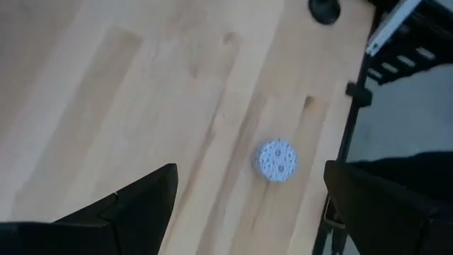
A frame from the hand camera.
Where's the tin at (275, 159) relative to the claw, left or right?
right

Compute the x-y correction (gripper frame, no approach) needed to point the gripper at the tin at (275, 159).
5.7 cm to the right, 9.7 cm down

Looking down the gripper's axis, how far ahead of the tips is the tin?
about 19.8 cm

